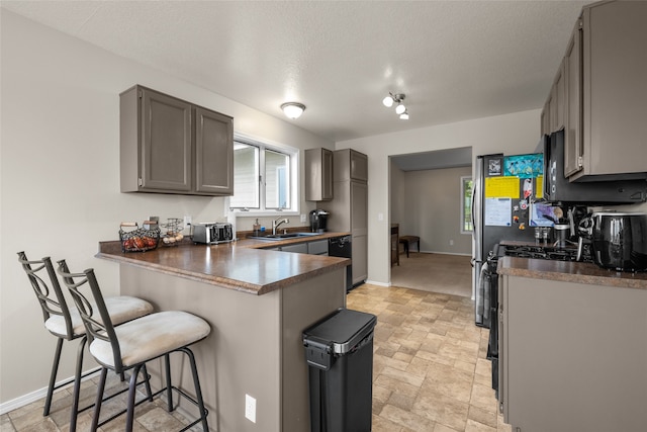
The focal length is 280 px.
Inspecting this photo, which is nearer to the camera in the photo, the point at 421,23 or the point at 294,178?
the point at 421,23

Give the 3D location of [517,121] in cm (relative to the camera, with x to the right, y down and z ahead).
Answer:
(245, -119, 360)

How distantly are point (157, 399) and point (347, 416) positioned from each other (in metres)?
1.31

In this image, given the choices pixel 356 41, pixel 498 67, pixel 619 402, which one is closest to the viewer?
pixel 619 402

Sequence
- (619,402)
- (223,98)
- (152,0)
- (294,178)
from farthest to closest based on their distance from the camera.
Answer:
(294,178), (223,98), (152,0), (619,402)

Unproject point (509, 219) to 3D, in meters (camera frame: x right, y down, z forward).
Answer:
(1.89, 0.03, 2.90)

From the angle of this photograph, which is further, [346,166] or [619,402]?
[346,166]

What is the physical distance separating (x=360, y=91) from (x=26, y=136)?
269 centimetres

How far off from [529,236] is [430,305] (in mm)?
1412

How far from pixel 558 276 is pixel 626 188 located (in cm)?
99

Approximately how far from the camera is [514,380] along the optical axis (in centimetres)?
148

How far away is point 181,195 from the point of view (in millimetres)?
2703

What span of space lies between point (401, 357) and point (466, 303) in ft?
5.97

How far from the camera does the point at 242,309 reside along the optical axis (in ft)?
4.53

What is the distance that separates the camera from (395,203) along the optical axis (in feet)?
25.9

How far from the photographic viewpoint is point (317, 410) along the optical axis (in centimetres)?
135

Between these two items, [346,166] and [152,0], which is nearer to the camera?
[152,0]

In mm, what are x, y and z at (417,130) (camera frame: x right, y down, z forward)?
(1418, -1303, 4309)

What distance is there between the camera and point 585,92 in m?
1.41

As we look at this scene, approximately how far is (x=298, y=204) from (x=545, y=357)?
11.0 feet

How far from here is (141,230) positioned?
228 cm

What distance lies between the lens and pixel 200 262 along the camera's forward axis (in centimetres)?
165

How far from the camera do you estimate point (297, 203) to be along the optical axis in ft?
14.0
